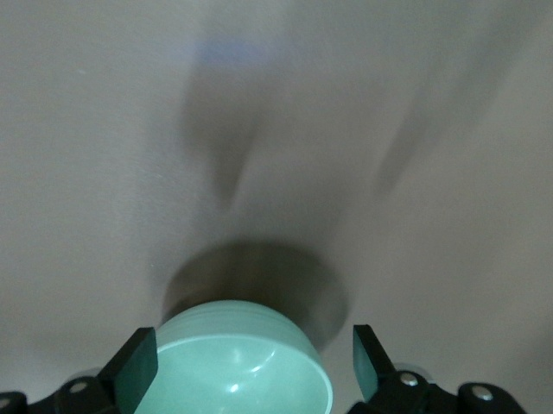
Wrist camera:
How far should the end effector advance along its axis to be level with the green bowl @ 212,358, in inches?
3.0 inches.

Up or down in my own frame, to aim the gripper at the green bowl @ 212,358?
Down.

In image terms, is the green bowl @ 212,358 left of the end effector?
Yes.

